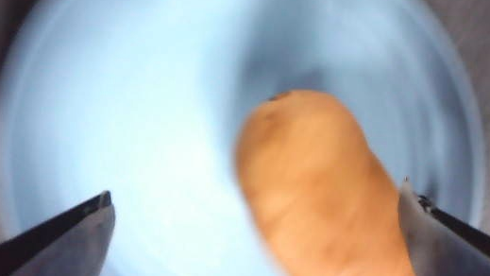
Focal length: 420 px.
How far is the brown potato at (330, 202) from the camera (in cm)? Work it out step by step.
Physical size ~ 5.1 cm
Edge pixels: (266, 241), (385, 170)
Apparent size = sqrt((385 - 266)**2 + (241 - 170)**2) = 139 px
Distance = focal length * physical size / apparent size = 420 * 5.1 / 139 = 15.4 cm
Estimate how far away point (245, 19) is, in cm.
19.2
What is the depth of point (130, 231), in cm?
21.1
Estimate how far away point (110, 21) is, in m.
0.189
